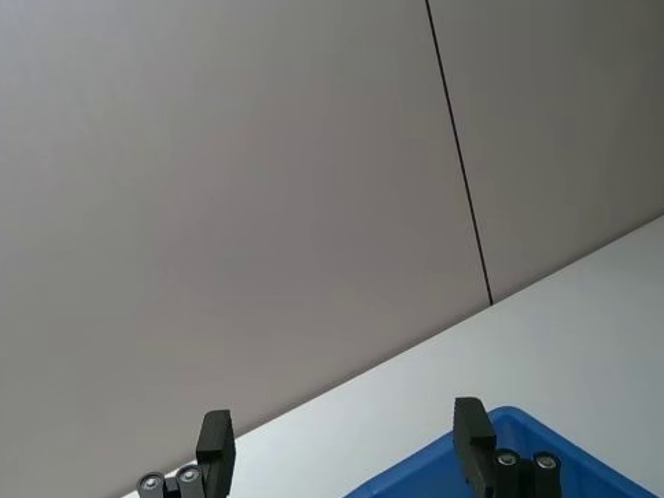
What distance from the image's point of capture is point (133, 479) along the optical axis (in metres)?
0.55

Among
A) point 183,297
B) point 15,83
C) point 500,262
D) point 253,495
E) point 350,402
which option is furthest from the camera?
point 500,262

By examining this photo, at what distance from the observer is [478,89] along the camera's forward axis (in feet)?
2.08

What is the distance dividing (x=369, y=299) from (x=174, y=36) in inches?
13.61

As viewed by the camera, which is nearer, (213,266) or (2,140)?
(2,140)

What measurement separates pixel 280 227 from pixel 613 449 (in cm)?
35.6

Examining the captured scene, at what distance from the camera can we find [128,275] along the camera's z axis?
50.9cm

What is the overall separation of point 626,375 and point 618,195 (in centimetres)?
34.0

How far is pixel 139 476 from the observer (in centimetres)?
54.8

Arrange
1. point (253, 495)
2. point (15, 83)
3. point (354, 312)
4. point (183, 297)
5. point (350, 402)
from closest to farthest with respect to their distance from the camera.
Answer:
point (15, 83), point (253, 495), point (183, 297), point (350, 402), point (354, 312)

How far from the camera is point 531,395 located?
51.6cm

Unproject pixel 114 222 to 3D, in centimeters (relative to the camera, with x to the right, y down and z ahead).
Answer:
(-20.2, -2.4, 49.5)

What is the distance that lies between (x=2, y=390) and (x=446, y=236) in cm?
49.3

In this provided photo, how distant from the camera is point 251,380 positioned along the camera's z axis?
58.3 centimetres

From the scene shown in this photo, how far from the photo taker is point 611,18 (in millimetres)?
689

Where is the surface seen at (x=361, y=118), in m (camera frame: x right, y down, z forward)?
(0.031, -0.140, 0.580)

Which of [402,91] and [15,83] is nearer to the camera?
[15,83]

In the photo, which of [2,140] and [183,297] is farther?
[183,297]

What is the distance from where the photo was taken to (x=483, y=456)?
0.17 meters

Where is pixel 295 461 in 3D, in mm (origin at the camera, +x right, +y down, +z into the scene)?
(-35, 203, 518)

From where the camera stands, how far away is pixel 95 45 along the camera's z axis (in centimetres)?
46.1

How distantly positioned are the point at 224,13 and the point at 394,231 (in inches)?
11.54

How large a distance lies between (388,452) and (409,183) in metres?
0.29
